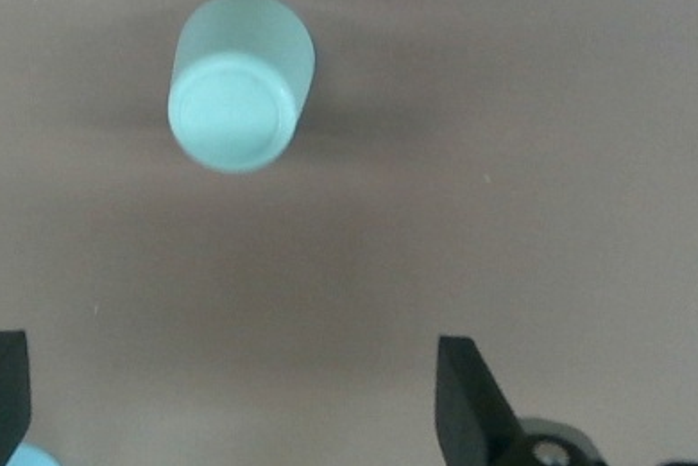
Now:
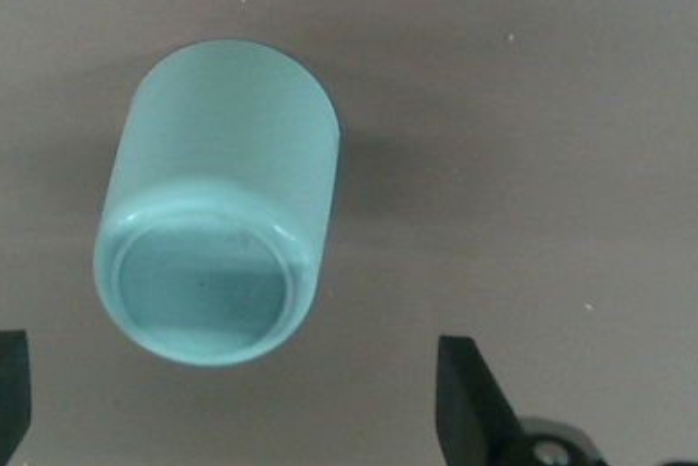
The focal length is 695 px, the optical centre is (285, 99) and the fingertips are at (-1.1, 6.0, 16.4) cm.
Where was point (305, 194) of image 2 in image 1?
[291, 70]
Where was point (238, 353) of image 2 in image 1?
[248, 162]
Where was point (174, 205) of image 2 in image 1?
[213, 66]
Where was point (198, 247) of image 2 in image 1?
[226, 88]
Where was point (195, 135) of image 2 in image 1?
[226, 34]
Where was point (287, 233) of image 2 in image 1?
[280, 86]
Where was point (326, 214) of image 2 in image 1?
[305, 88]
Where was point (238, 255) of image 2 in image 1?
[250, 94]
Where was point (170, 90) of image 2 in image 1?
[209, 14]
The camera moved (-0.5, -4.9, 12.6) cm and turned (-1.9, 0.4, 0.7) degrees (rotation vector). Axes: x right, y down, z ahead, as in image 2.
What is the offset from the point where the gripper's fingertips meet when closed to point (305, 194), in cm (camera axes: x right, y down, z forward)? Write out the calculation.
Match in image 1: (291, 70)
Lens distortion: small
With the camera's turn undone = (291, 70) rotated by (1.9, -0.4, -0.7) degrees = (286, 47)
Disparity in y = 47 − 194 = -147 px
Pixels from centre = 47 − 99 = -52 px
Depth = (focal length × move down − pixels from centre × move ahead) / disparity = (695 × (-4.9) − (-52) × 12.6) / (-147) = (-3405.5 − (-655.2)) / (-147) = -2750.3 / (-147) = 18.7 cm
Right of the camera = (x − centre x) × depth / focal length = (305 − 285) × 18.7 / 695 = 0.5 cm
Down from the camera = (y − centre y) × depth / focal length = (194 − 99) × 18.7 / 695 = 2.6 cm
Offset = (right, down, depth) − fingertips = (0.5, 2.6, 18.7) − (-1.1, 6.0, 16.4) = (1.6, -3.4, 2.3) cm
Between the fingers? no
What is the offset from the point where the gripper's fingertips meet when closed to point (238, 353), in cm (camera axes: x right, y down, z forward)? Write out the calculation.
Match in image 1: (248, 162)
Lens distortion: small
With the camera's turn undone = (248, 162) rotated by (1.9, -0.4, -0.7) degrees = (244, 139)
Disparity in y = 139 − 353 = -214 px
Pixels from centre = 139 − 99 = 40 px
Depth = (focal length × move down − pixels from centre × move ahead) / disparity = (695 × (-4.9) − 40 × 12.6) / (-214) = (-3405.5 − 504) / (-214) = -3909.5 / (-214) = 18.3 cm
Right of the camera = (x − centre x) × depth / focal length = (238 − 285) × 18.3 / 695 = -1.2 cm
Down from the camera = (y − centre y) × depth / focal length = (353 − 99) × 18.3 / 695 = 6.7 cm
Offset = (right, down, depth) − fingertips = (-1.2, 6.7, 18.3) − (-1.1, 6.0, 16.4) = (-0.1, 0.7, 1.9) cm
Between the fingers? no
